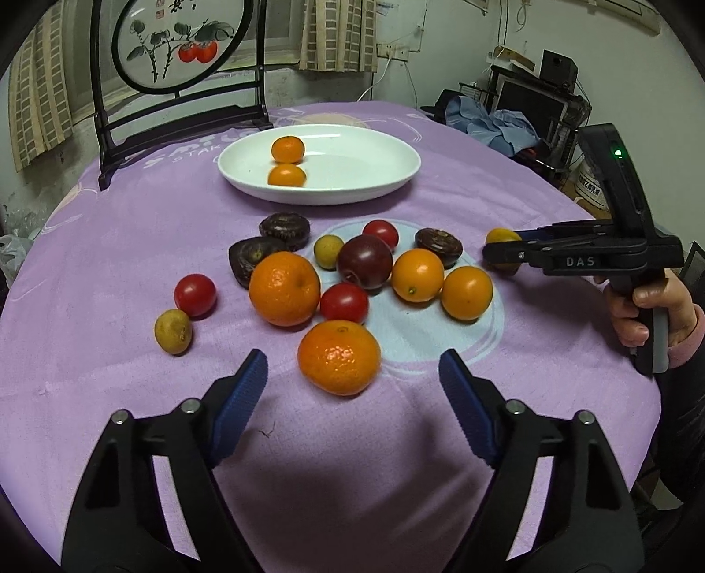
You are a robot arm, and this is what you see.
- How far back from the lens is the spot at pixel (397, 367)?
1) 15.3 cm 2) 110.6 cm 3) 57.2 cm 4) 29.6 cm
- 1) 15.3 cm
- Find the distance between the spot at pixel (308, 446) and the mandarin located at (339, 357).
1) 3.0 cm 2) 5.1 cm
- 2) 5.1 cm
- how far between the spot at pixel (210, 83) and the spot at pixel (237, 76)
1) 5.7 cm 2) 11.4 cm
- 2) 11.4 cm
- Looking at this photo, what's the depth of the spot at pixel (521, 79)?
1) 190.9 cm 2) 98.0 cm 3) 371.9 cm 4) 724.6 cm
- 2) 98.0 cm
